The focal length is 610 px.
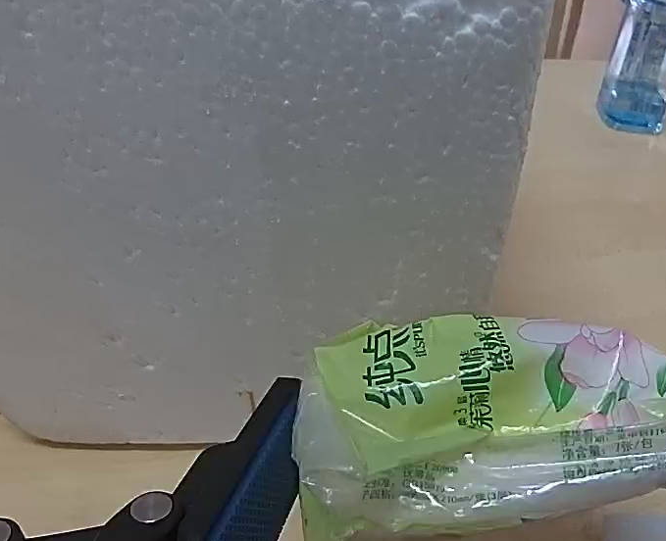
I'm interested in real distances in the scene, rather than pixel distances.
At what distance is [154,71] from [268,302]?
2.47 inches

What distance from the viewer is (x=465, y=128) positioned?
119mm

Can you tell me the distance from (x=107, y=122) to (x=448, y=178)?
73mm

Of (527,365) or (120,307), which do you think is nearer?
(527,365)

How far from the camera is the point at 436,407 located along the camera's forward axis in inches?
3.95

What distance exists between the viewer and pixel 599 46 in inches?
38.25

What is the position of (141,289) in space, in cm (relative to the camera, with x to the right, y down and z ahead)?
(-4.7, 0.5, 14.1)

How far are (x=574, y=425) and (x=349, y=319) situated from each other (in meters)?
0.069

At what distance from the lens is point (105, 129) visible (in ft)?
0.368

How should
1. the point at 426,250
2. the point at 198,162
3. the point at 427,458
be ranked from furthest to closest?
the point at 426,250 → the point at 198,162 → the point at 427,458

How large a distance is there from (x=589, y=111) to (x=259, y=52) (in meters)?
0.320

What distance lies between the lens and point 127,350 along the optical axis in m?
0.156

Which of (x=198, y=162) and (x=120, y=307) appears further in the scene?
(x=120, y=307)

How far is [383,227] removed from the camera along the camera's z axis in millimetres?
134

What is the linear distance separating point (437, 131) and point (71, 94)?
0.075 meters

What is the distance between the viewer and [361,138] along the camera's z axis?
11.8 centimetres

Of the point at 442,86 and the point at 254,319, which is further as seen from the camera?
the point at 254,319

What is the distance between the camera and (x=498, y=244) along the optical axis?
14.3 centimetres

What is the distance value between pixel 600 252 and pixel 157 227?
8.01 inches

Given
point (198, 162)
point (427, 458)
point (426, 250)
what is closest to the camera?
point (427, 458)

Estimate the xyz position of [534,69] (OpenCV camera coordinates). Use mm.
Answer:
(39, -41, 112)

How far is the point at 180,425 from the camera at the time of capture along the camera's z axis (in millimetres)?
181

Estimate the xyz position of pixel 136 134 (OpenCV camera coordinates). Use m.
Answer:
(-0.040, -0.025, 0.114)
